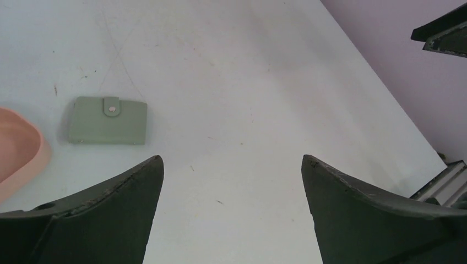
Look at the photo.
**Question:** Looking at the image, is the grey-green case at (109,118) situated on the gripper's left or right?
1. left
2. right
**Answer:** 1.

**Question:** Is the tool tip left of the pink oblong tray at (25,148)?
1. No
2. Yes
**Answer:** 1.

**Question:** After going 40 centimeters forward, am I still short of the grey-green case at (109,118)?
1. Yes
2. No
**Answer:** 2.

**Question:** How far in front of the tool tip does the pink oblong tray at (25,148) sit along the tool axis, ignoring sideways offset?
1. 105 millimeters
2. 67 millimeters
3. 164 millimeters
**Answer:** 1.

